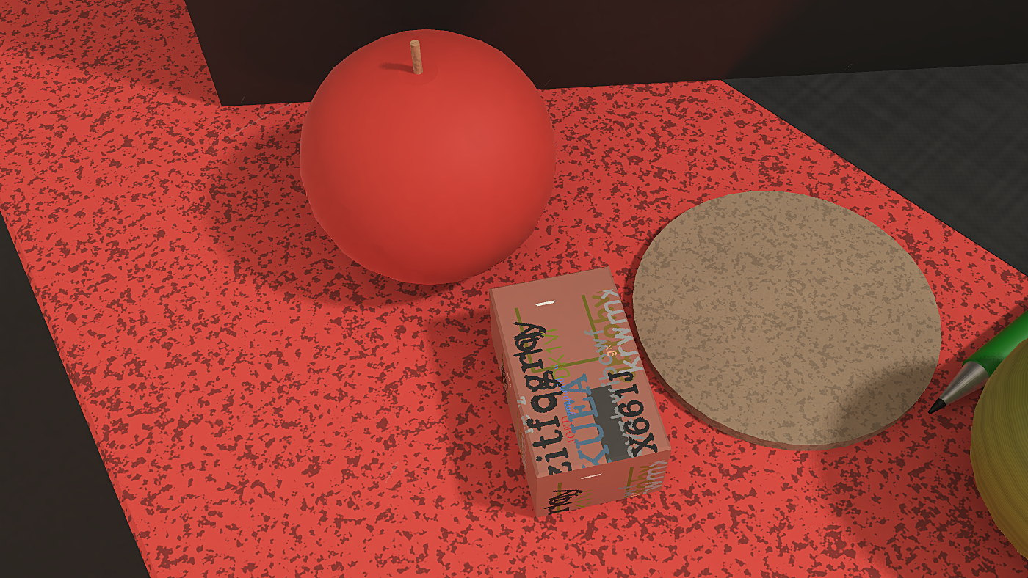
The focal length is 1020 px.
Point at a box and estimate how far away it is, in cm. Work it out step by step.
Position in the image: (577, 392)
Opposite edges: (552, 276), (608, 501)
Size in the image = √((608 − 552)² + (501 − 276)²) = 232 px
True size ≈ 6.5 cm
Depth = focal length × true size / size in the image = 1020 × 6.5 / 232 = 28.6 cm
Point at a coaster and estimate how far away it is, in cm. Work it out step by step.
Position in the image: (786, 320)
Opposite edges: (632, 297), (940, 344)
Size in the image = √((940 − 632)² + (344 − 297)²) = 312 px
True size ≈ 9.4 cm
Depth = focal length × true size / size in the image = 1020 × 9.4 / 312 = 30.7 cm
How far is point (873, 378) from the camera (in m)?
0.30
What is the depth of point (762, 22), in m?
0.36
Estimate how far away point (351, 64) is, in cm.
29.1
